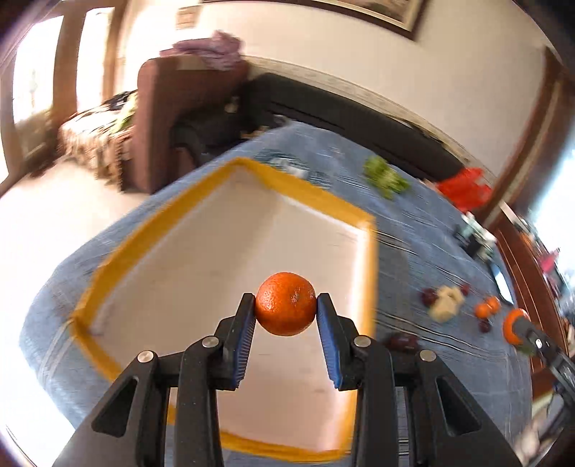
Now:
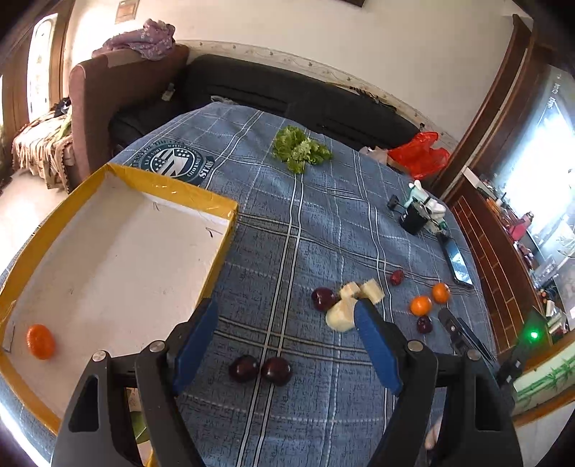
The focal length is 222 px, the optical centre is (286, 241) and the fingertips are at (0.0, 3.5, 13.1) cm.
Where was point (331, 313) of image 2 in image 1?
[433, 308]
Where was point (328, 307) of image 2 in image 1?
[431, 303]
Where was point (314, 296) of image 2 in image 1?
[422, 294]
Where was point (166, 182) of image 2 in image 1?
[305, 187]
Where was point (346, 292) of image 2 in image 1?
[443, 293]
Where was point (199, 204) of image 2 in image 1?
[334, 211]
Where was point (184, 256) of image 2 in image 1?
[328, 254]
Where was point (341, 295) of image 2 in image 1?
[439, 295]
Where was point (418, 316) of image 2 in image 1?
[481, 319]
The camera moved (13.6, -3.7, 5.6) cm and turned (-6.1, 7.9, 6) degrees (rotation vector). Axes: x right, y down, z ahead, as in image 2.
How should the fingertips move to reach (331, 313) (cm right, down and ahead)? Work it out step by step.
Match in image 1: (433, 308)
Lens distortion: too large to triangulate
Depth ≈ 24.0 cm
Right of the camera ≈ 5.1 cm
Down from the camera ≈ 8.2 cm
From the fingertips = (right, down, depth) − fingertips = (5.1, 8.2, 24.0) − (0.0, 3.5, 13.1) = (5.1, 4.7, 10.9) cm
Between the fingers? no
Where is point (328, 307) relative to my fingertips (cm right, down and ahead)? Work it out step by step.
Match in image 1: (431, 303)
Lens distortion: too large to triangulate
Depth ≈ 24.8 cm
Right of the camera ≈ 4.9 cm
Down from the camera ≈ 7.7 cm
From the fingertips = (right, down, depth) − fingertips = (4.9, 7.7, 24.8) − (0.0, 3.5, 13.1) = (4.9, 4.2, 11.7) cm
Between the fingers? no
